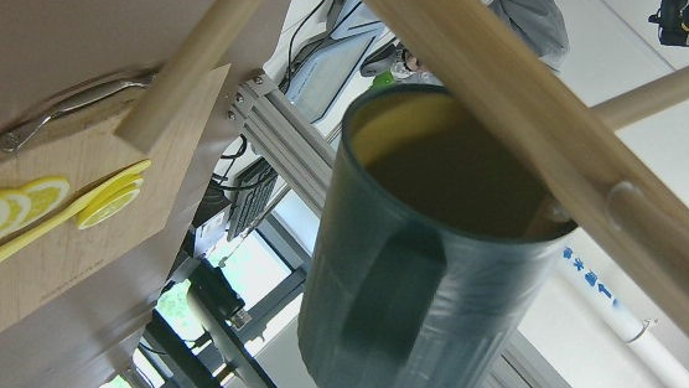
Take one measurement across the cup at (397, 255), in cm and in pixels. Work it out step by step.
Real size ≈ 6.7 cm
Endpoints: (317, 238), (538, 287)
Size in pixels = sqrt((538 - 317)^2 + (287 - 238)^2) = 226 px
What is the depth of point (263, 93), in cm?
56.4
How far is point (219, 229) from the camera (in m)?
1.216
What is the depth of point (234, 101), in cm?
57.9
